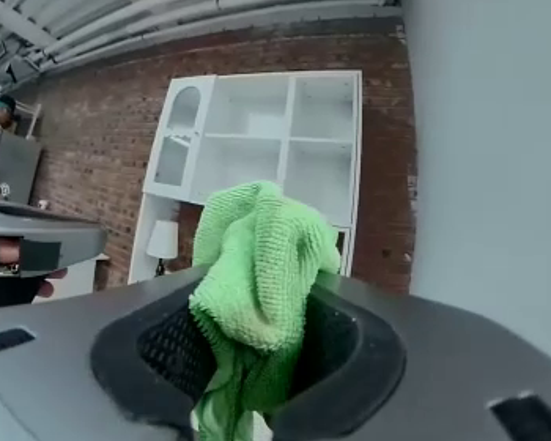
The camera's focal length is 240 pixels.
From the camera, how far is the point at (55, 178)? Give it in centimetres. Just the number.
180.6

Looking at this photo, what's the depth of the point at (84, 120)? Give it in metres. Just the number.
1.707

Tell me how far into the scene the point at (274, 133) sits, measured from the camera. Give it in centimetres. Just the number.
118.5

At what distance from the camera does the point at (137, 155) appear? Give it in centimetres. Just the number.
150.5

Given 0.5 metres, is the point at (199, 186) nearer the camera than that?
no

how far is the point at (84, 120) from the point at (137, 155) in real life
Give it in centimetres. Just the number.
94.5

